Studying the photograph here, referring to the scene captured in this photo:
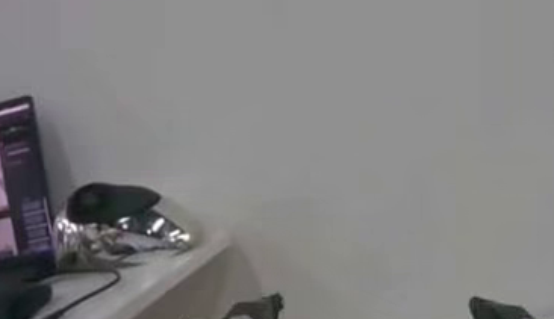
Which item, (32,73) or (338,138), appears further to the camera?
(32,73)

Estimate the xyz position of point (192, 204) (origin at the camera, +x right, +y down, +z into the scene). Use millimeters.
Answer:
(-119, 68, 762)

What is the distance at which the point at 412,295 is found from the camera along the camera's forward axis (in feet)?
2.240

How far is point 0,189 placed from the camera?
807mm

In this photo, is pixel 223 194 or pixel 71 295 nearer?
pixel 71 295

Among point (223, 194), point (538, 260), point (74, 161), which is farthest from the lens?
point (74, 161)

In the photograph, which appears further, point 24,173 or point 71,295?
point 24,173

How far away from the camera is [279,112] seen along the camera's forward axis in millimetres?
708

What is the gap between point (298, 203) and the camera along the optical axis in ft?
2.345

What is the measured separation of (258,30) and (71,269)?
0.415m

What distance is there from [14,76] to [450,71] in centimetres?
64.0

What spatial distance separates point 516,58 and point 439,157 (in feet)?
0.537

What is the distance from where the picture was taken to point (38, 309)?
0.541 metres

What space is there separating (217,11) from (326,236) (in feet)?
1.140

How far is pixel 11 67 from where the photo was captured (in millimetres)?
819

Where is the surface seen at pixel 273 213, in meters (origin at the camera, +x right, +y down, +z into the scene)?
(-0.003, 0.079, 0.728)

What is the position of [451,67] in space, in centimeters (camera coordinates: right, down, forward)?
(23.1, -12.2, 63.5)

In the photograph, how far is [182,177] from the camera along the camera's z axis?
2.495 ft

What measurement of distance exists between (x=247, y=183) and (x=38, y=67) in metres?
0.357

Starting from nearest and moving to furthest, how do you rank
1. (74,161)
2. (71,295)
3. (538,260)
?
(71,295), (538,260), (74,161)

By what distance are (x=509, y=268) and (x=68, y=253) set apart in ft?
1.990

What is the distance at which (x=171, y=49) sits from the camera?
0.742m

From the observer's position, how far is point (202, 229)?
0.758m
